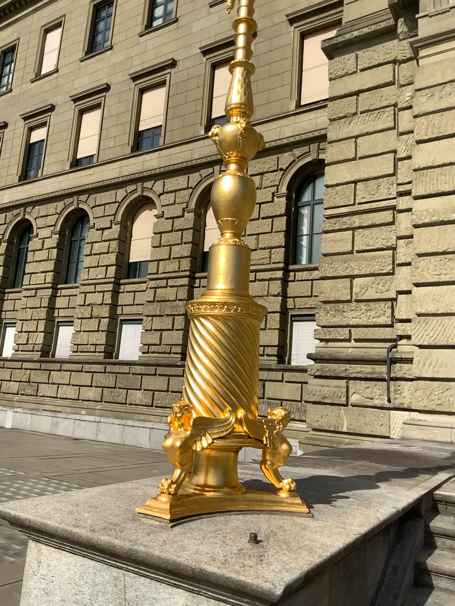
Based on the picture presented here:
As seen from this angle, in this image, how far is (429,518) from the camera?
131 inches

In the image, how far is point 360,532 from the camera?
2.12 m

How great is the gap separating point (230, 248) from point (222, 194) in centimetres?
31

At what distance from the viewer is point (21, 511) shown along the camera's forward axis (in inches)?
86.9

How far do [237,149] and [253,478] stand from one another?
1731mm

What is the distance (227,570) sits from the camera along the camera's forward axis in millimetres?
1617

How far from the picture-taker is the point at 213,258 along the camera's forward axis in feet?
8.66

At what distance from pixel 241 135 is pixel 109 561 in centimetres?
213

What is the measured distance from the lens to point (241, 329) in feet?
8.22

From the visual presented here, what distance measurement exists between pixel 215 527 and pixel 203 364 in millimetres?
725

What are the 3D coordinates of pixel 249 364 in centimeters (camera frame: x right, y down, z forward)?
(11, 33, 247)

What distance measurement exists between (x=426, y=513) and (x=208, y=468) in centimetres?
187

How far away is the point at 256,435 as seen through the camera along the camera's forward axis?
2.44 meters

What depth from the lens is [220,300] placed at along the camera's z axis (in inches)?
98.6

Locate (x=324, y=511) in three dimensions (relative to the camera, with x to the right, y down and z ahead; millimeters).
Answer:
(470, 1031, 2416)

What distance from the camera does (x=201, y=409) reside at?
2.35 metres

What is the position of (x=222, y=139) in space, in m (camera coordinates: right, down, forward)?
(-0.02, -0.86, 2.77)

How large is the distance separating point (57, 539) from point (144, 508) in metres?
0.37
